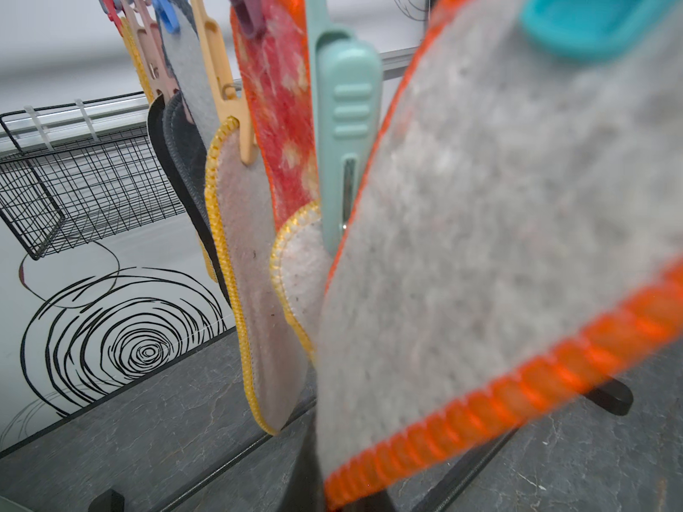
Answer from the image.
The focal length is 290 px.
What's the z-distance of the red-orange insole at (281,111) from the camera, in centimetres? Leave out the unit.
10.7
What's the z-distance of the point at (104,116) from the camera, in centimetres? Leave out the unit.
37.8
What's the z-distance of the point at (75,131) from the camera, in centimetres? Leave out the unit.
36.7
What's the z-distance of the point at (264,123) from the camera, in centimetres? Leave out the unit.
11.6
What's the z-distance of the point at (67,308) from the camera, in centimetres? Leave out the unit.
46.4
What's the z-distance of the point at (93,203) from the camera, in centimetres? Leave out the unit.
41.1
